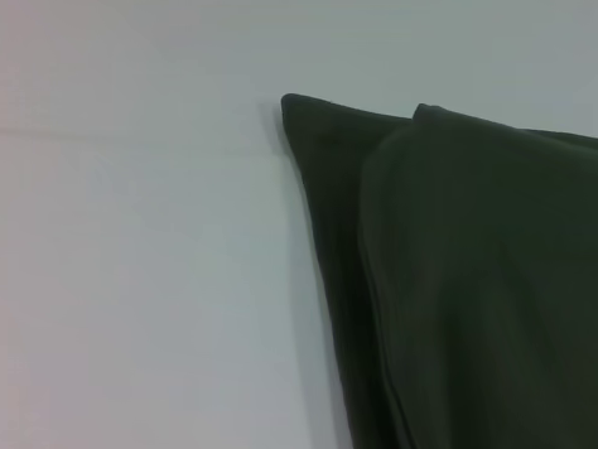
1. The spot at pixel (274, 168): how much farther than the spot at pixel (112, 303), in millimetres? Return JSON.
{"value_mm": 60}
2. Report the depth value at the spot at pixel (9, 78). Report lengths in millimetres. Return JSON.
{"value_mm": 303}
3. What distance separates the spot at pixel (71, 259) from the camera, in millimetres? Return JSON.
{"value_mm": 250}
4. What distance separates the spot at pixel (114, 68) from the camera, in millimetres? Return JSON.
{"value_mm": 320}
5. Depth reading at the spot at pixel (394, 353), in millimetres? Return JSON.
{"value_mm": 250}
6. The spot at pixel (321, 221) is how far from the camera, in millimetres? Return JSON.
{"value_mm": 286}
